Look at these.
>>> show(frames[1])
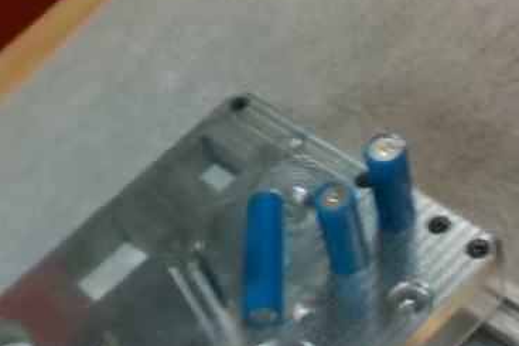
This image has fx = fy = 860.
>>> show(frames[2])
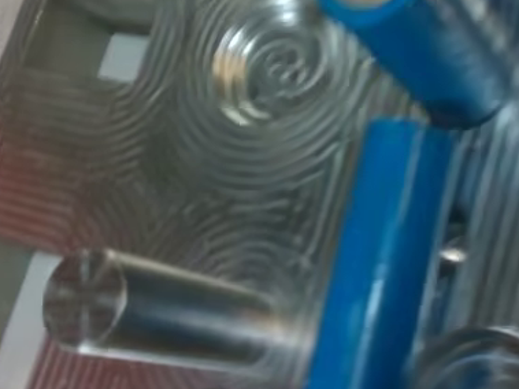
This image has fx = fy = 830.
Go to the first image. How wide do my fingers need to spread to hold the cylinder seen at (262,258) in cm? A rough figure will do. About 2 centimeters.
